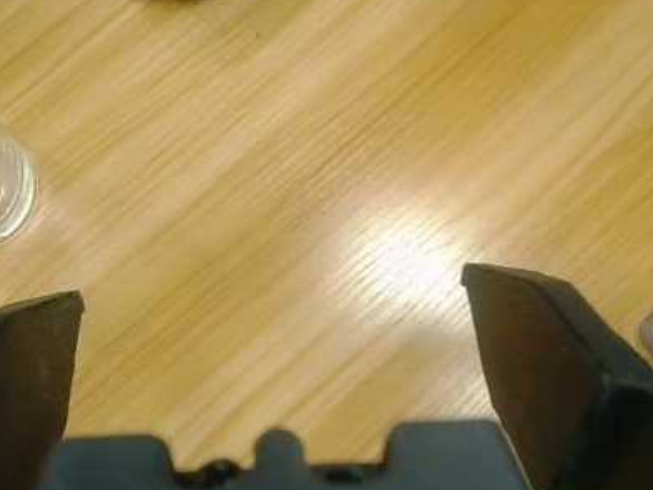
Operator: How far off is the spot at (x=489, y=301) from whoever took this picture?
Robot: 4.5in
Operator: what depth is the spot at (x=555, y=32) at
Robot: 12.4in
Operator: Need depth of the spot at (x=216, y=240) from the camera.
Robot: 9.9in
